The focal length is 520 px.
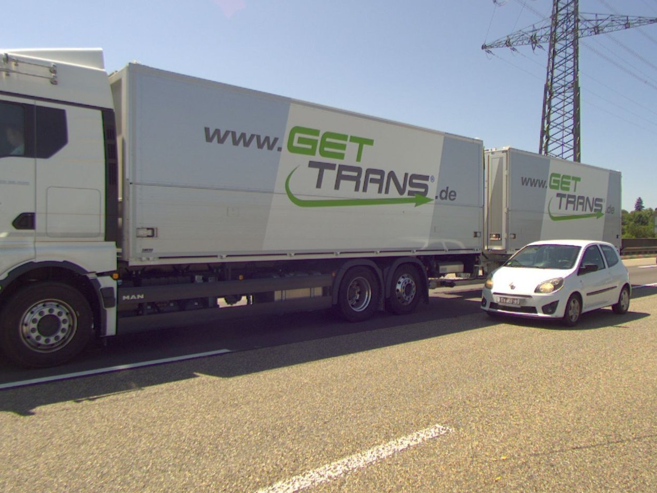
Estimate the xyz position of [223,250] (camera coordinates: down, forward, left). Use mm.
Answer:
(56, 7395, 1490)

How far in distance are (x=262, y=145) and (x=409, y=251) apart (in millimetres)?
3838

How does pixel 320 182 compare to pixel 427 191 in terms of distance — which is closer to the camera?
pixel 320 182

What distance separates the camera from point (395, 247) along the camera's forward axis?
986 cm

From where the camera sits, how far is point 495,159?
12.9 metres

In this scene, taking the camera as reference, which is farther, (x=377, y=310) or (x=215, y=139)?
(x=377, y=310)

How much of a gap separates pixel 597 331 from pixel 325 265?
4.56 metres

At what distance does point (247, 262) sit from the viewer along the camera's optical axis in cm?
838

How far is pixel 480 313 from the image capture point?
34.0 ft

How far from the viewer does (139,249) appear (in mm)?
6639

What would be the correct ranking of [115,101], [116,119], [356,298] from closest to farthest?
[115,101]
[116,119]
[356,298]

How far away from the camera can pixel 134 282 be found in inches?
264

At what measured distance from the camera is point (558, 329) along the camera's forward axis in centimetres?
861

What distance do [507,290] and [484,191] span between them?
3173mm

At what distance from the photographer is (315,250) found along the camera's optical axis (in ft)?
28.0

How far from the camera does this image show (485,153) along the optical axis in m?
13.0

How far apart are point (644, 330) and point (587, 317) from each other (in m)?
1.42

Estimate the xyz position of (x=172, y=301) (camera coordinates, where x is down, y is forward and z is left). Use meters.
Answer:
(0.72, 7.08, 2.12)

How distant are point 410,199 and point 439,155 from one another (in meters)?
1.30

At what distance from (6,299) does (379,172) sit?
20.3ft

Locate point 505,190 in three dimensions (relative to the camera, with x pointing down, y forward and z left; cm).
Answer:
(-130, 1263, -426)

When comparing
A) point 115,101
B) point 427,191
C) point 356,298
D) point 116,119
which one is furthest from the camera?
point 427,191

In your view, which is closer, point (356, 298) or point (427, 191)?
point (356, 298)
